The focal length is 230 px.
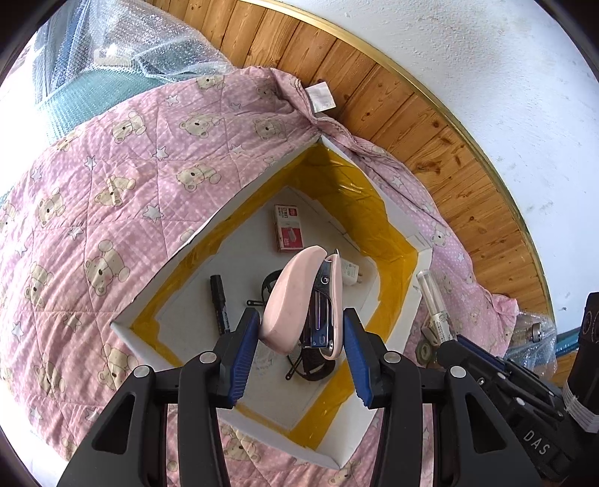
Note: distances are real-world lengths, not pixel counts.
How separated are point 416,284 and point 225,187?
0.962 ft

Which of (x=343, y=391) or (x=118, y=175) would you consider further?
(x=118, y=175)

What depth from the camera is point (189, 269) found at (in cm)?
22.5

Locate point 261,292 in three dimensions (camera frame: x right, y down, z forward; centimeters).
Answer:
(-4.9, 5.0, 28.7)

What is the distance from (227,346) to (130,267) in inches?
9.01

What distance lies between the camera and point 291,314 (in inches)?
4.27

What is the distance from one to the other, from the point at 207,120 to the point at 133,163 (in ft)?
0.48

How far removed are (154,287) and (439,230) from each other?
553 mm

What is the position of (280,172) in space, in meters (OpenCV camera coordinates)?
(-0.022, -0.097, 0.263)

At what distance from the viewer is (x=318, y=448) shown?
17.5 centimetres

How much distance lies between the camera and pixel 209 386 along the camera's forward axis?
6.6 cm

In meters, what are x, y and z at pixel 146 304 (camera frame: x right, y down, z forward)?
(-0.128, 0.042, 0.158)

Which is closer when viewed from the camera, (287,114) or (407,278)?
(407,278)

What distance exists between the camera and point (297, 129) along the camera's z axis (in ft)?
1.42

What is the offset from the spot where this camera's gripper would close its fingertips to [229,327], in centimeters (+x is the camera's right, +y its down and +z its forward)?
(-8.2, 5.2, 12.1)

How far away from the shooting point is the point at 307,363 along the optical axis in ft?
0.85

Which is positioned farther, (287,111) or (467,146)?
(287,111)

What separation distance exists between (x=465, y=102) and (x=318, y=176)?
1.117 ft

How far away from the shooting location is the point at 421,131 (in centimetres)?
37.2

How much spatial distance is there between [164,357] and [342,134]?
48.8 centimetres

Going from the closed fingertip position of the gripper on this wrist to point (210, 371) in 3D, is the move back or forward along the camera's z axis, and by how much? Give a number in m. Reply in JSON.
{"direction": "back", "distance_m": 0.059}

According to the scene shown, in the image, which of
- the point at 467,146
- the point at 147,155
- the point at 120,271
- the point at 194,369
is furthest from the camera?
the point at 467,146

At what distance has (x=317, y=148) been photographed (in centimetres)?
28.3

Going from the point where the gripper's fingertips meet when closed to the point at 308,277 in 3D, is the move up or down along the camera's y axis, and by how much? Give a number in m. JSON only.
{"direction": "up", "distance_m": 0.023}

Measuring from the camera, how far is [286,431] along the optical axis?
0.22 meters

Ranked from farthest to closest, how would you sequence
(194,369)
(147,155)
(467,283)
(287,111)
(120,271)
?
(467,283)
(287,111)
(147,155)
(120,271)
(194,369)

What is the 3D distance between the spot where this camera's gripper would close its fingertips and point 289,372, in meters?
0.17
